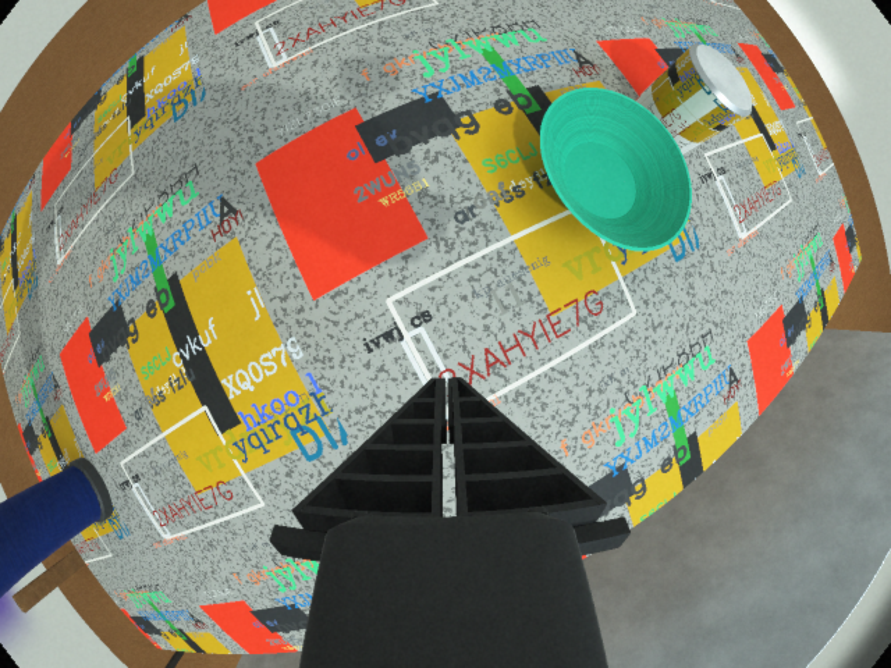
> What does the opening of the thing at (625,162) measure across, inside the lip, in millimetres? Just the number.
136
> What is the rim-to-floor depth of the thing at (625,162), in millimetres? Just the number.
39
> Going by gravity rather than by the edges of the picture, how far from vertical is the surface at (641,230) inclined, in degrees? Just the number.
40
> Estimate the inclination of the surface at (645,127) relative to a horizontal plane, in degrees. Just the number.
53
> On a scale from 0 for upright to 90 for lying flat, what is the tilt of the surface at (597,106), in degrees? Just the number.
38
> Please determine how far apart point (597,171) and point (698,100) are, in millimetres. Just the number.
114
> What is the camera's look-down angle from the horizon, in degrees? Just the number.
86
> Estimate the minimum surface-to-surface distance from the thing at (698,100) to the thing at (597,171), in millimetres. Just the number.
11
